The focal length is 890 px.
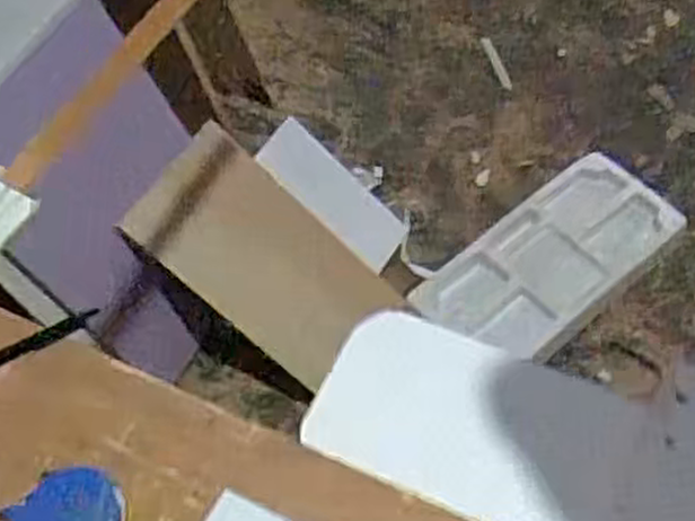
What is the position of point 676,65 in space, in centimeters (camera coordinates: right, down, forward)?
(66.3, -39.3, 174.7)

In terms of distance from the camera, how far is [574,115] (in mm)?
1768

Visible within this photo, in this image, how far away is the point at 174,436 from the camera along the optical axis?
60.7 centimetres

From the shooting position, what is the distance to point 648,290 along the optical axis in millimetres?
1457

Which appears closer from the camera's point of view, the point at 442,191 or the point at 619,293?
the point at 619,293

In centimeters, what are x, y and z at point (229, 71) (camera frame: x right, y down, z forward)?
(-22.9, -37.0, 175.1)

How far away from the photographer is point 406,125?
5.804 feet

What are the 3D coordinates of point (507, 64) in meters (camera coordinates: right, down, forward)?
(0.332, -0.406, 1.818)

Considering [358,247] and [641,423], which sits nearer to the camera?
[641,423]

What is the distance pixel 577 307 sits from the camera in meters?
1.435

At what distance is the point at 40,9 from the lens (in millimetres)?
1198

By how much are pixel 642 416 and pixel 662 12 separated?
141.1 cm

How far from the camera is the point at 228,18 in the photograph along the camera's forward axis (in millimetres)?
1712

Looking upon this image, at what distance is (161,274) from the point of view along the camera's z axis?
1371 mm

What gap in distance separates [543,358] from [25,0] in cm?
91.6

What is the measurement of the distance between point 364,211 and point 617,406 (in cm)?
104.9

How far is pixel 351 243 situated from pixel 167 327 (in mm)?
368

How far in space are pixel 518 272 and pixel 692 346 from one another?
12.76 inches

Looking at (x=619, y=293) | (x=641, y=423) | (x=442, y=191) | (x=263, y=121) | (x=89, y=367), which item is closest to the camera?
(x=641, y=423)

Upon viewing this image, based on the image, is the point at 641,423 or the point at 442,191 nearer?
the point at 641,423

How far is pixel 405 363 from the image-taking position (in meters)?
0.609

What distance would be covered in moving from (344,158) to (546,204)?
379 mm

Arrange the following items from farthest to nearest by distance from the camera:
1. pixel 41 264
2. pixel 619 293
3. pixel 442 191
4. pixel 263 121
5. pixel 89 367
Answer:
1. pixel 263 121
2. pixel 442 191
3. pixel 619 293
4. pixel 41 264
5. pixel 89 367
